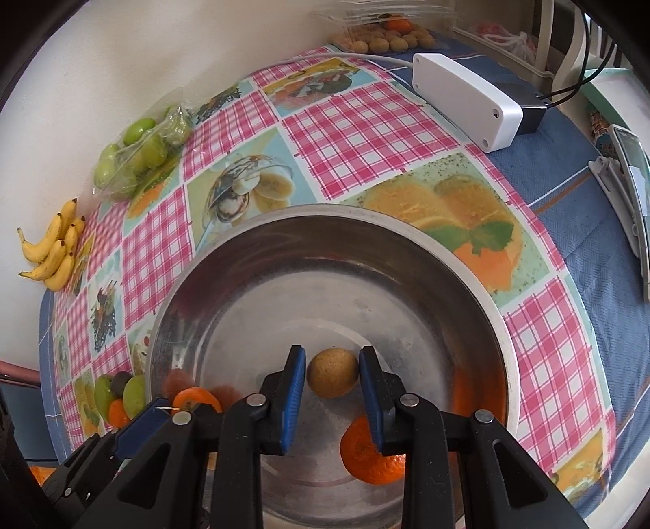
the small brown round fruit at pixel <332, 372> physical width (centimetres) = 2.7
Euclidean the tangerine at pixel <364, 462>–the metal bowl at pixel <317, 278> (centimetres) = 11.1
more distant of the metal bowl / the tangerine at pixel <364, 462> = metal bowl
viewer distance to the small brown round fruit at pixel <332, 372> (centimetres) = 11.1
